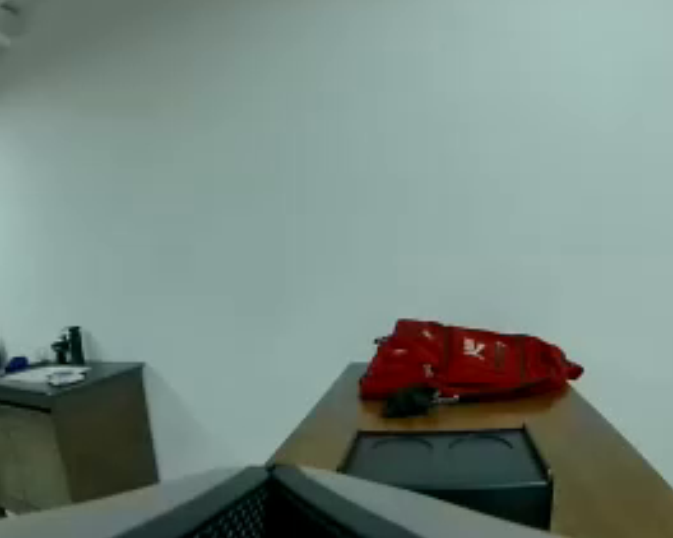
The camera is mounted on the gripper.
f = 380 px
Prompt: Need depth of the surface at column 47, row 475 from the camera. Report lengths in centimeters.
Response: 105.7 centimetres, roughly.

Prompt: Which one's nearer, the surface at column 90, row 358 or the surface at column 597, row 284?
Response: It looks like the surface at column 597, row 284 is nearer.

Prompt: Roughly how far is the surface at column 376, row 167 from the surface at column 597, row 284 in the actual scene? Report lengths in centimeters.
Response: I get 77.8 centimetres.

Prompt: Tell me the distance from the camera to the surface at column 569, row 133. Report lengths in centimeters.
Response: 110.4 centimetres, roughly.

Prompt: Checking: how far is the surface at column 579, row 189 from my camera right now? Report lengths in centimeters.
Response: Somewhere near 110.1 centimetres.

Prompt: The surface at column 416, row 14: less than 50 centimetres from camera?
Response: no

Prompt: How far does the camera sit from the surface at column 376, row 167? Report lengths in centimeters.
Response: Roughly 124.2 centimetres from the viewpoint.

